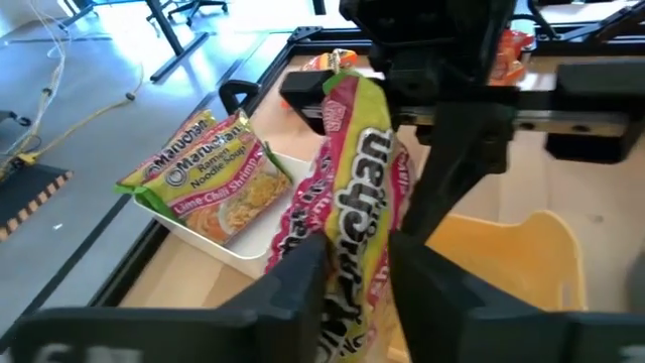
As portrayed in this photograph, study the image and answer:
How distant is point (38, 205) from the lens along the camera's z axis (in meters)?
1.85

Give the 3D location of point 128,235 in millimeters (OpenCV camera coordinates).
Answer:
(-946, 242, 1555)

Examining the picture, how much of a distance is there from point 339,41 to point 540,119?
549 millimetres

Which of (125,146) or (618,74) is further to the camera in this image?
(125,146)

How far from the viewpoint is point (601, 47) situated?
18.65 inches

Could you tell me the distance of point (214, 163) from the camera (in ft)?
1.14

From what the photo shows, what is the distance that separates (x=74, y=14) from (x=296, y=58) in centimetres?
455.8

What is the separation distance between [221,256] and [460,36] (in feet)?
0.99

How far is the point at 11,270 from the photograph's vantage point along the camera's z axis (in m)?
1.55

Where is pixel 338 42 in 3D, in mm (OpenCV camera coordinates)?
(25, -276, 632)

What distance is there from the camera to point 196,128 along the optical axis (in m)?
0.38

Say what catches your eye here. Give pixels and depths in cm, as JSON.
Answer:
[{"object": "packet", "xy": [355, 192], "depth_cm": 10.5}]

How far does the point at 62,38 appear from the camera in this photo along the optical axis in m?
3.58

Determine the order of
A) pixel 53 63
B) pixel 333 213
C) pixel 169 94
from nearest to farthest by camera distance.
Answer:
pixel 333 213 < pixel 169 94 < pixel 53 63

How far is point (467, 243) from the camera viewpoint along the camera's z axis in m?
0.31

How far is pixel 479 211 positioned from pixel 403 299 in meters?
0.30

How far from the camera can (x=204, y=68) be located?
257.2 centimetres

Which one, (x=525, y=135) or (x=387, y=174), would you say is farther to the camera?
(x=525, y=135)
